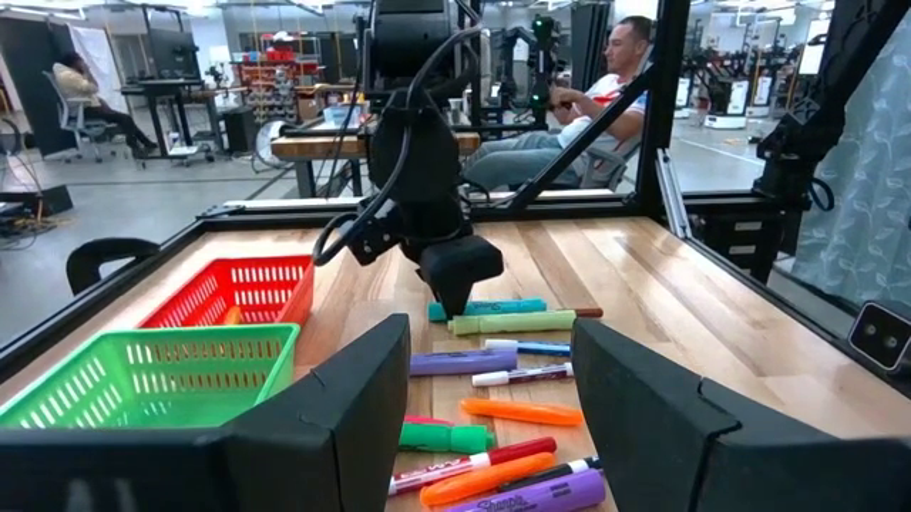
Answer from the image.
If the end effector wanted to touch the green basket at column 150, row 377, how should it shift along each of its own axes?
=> 25.1 centimeters left / 15.1 centimeters down / 20.6 centimeters forward
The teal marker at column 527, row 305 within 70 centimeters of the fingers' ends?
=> Yes
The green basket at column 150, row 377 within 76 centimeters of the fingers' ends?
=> Yes
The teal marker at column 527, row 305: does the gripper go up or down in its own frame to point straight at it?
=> Down
